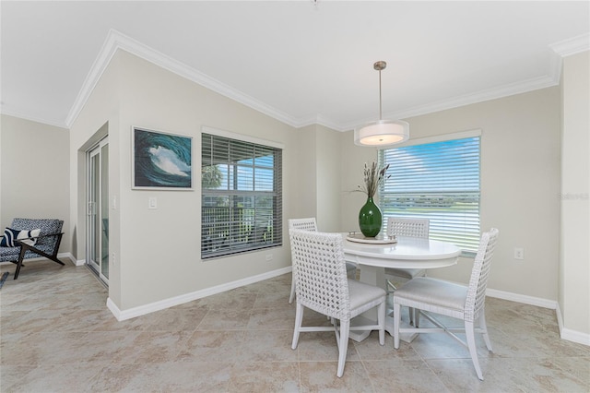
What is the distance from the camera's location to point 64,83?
3.25 meters

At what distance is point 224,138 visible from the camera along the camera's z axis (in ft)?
10.8

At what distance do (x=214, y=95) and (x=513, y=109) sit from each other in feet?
11.8

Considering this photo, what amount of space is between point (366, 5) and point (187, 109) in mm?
2078

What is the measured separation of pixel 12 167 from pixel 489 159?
24.3ft

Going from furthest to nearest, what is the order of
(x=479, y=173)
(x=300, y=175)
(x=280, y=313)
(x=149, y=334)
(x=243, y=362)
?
(x=300, y=175) > (x=479, y=173) > (x=280, y=313) > (x=149, y=334) > (x=243, y=362)

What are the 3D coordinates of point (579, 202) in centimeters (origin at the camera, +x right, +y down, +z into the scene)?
(237, 5, 208)

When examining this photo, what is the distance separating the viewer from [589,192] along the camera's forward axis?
2.03 meters

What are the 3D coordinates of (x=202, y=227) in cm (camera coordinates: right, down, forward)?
(-113, 38, 306)

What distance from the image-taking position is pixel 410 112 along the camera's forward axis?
3.71 m

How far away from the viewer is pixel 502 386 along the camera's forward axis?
5.09 ft

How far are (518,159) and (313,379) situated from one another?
127 inches

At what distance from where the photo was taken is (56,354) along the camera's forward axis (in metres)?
1.85

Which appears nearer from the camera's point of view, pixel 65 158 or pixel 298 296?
pixel 298 296

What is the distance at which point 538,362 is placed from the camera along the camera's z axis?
1.79 metres

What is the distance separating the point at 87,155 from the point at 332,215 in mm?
4360

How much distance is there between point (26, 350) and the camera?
191 centimetres

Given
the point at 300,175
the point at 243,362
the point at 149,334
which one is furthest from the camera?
the point at 300,175

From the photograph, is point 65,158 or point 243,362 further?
point 65,158

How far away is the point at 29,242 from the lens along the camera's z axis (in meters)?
3.79

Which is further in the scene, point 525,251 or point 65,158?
point 65,158

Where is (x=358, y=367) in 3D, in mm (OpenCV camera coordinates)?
(436, 1182, 1731)

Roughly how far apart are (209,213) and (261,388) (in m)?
2.09
